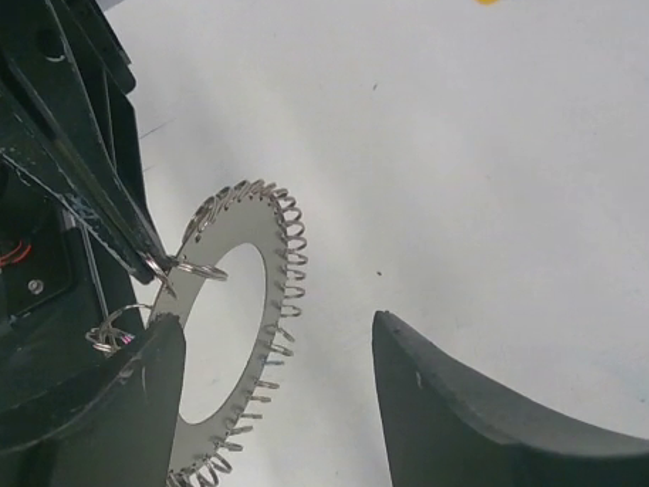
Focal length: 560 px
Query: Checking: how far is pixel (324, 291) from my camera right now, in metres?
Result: In camera coordinates, pixel (324, 291) has a depth of 0.432 m.
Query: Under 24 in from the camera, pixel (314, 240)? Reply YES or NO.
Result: YES
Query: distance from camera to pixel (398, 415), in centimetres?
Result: The estimated depth of pixel (398, 415) from the camera is 11.8 cm.
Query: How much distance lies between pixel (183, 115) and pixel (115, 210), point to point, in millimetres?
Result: The estimated distance from pixel (115, 210) to pixel (183, 115) is 386 mm.
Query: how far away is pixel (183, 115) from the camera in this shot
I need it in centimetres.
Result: From the viewpoint of this photo, pixel (183, 115) is 54.1 cm away.
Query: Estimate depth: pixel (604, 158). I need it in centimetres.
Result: Looking through the camera, pixel (604, 158) is about 42.7 cm away.
